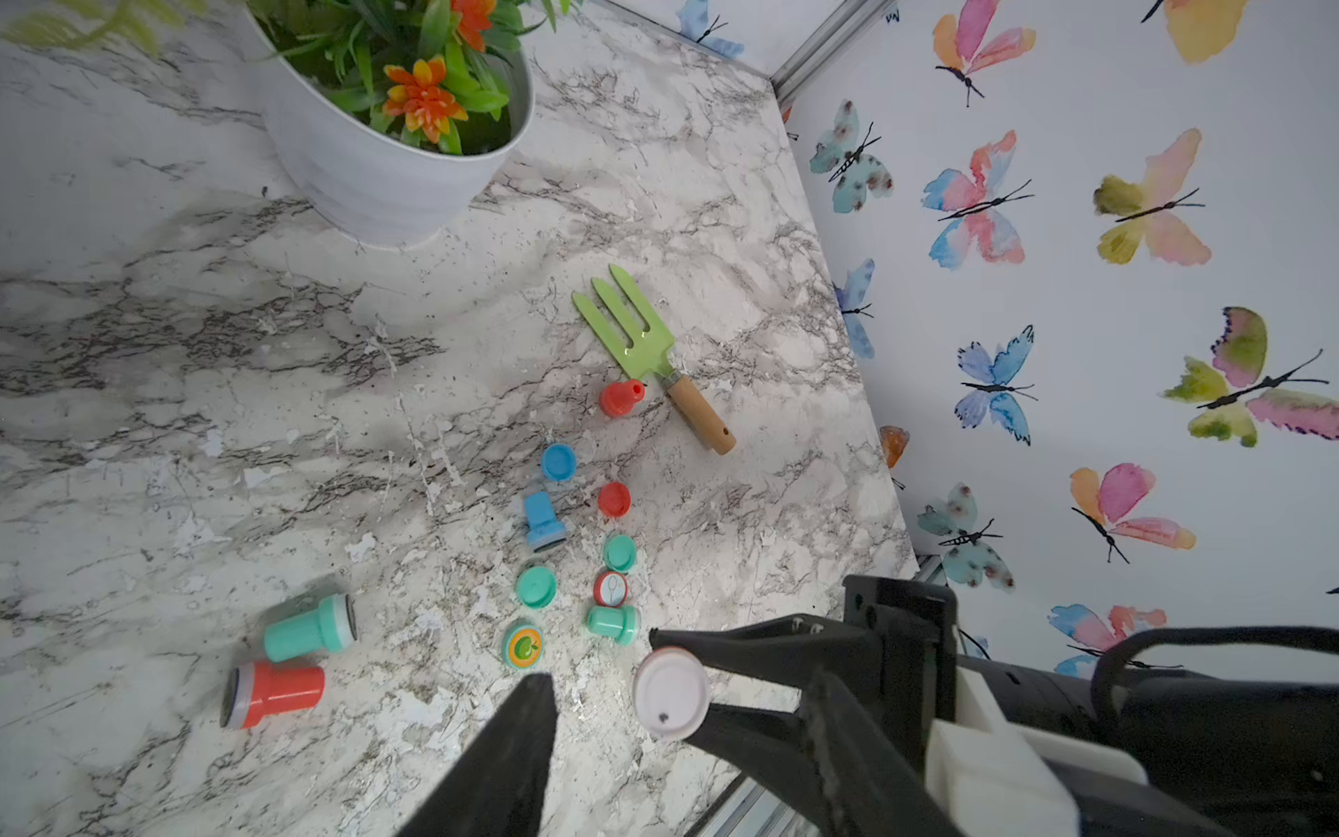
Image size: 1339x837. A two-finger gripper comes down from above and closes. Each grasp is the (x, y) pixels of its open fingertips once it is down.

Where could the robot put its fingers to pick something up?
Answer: [[605, 651], [627, 528]]

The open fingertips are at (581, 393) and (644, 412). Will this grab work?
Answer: Yes

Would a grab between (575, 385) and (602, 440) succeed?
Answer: No

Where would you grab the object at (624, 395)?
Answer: [[601, 374], [625, 428]]

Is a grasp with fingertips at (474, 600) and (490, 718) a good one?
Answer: No

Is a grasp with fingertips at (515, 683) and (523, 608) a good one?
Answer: Yes

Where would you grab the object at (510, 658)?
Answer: [[516, 608], [527, 679]]

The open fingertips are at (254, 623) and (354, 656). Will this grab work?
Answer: Yes

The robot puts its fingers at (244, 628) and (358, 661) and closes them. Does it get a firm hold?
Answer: Yes

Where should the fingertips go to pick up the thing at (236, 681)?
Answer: [[226, 635], [355, 669]]

